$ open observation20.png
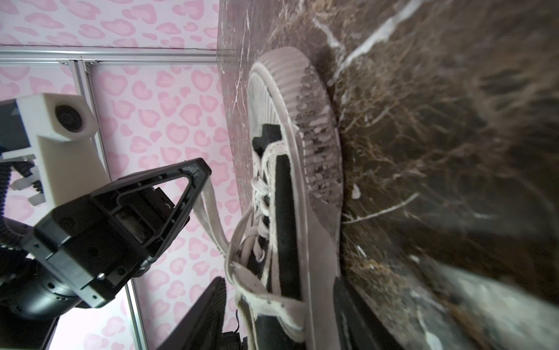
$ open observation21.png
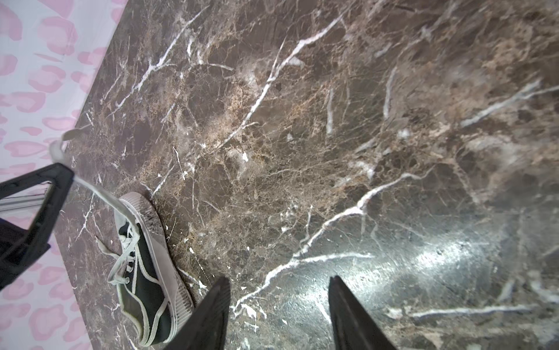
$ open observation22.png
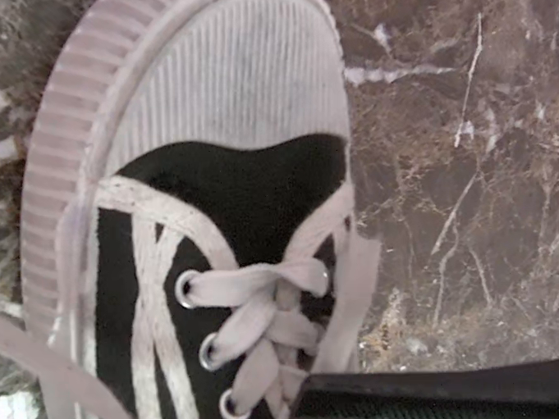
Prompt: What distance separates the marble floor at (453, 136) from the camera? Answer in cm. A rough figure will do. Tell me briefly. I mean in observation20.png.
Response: 6 cm.

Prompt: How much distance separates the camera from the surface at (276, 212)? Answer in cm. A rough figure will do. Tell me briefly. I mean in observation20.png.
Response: About 11 cm.

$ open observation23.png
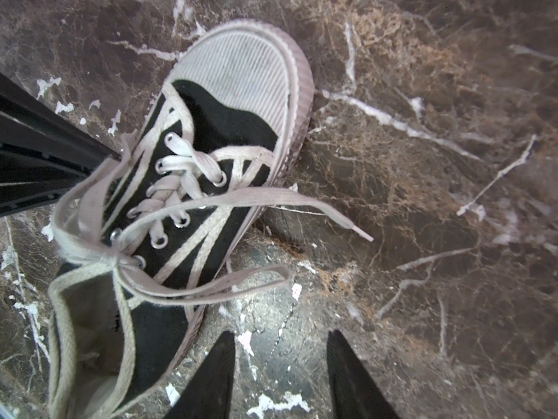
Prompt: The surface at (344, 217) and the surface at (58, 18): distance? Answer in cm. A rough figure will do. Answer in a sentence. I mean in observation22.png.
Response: It comes to 9 cm.

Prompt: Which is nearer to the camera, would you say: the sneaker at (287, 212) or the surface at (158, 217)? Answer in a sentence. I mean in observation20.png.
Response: That's the sneaker at (287, 212).

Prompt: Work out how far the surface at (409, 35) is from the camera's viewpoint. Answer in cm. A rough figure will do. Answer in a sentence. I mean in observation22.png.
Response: The depth is 24 cm.

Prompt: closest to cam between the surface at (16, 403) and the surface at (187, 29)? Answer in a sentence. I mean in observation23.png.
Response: The surface at (187, 29) is nearer the lens.

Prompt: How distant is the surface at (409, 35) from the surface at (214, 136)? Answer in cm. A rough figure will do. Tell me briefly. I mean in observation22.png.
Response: About 13 cm, straight-line.

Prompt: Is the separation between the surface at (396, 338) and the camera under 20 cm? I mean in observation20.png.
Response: Yes

